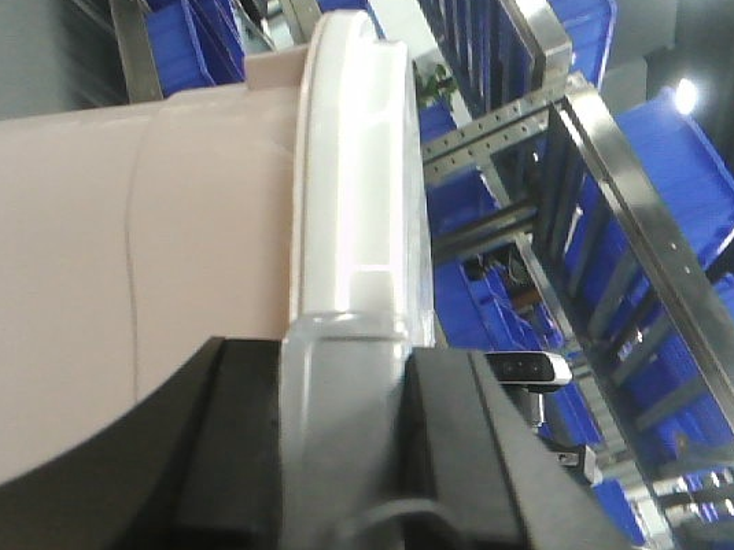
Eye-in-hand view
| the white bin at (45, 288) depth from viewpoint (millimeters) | 171 |
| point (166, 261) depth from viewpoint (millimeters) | 163 |
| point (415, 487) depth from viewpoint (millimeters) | 90 |
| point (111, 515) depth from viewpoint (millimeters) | 64 |
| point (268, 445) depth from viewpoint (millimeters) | 87 |
